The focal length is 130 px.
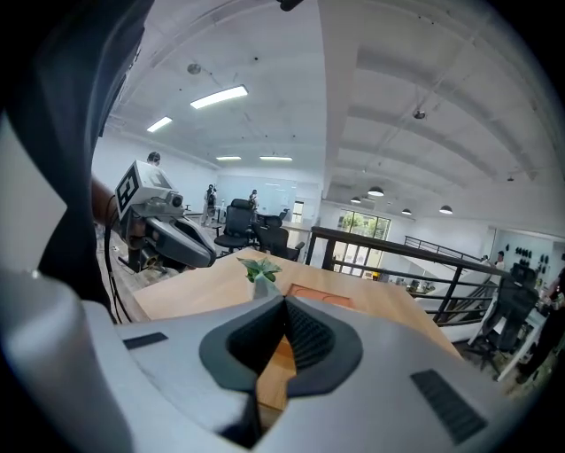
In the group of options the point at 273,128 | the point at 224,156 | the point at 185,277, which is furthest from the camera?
the point at 224,156

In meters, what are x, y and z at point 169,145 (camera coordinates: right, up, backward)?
(-4.093, 2.938, -3.572)

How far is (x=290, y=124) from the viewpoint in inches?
130.80

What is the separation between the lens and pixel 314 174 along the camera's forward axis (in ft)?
17.346

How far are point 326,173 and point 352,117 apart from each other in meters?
1.593

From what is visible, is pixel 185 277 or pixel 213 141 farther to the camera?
pixel 213 141

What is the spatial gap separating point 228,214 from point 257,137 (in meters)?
3.385

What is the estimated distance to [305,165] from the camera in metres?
5.295

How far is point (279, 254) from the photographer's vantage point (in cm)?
174.7

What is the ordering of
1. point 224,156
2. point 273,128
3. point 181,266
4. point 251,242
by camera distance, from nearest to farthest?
1. point 181,266
2. point 251,242
3. point 273,128
4. point 224,156

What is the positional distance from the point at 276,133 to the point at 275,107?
109.6 cm

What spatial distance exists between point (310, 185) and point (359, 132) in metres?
2.779

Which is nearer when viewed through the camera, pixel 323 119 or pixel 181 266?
pixel 181 266

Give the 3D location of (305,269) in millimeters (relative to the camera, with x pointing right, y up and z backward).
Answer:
(156, -283, -859)

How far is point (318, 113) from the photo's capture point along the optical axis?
8.981ft

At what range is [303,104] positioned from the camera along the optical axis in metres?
2.503

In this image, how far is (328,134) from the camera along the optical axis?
5.097 ft

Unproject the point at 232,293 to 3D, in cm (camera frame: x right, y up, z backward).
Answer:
(-20.5, -27.5, -49.4)

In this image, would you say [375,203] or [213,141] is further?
[375,203]

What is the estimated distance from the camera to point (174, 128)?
10.870ft

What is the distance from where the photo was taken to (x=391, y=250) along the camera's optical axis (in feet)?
2.763

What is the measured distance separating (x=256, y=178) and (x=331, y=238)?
529.0 cm

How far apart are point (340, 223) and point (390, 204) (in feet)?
8.721
